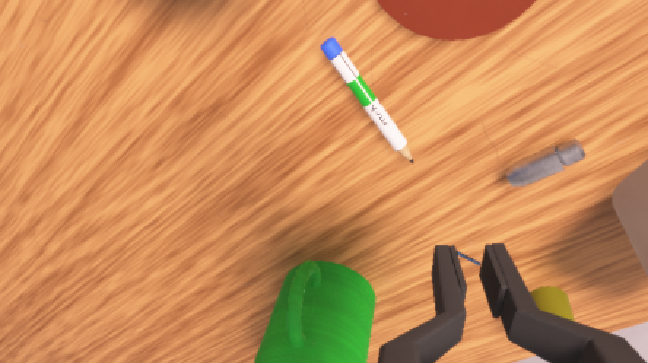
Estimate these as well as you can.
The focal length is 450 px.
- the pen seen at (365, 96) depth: 27 centimeters
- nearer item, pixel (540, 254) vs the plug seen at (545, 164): the plug seen at (545, 164)
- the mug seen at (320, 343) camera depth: 31 centimeters
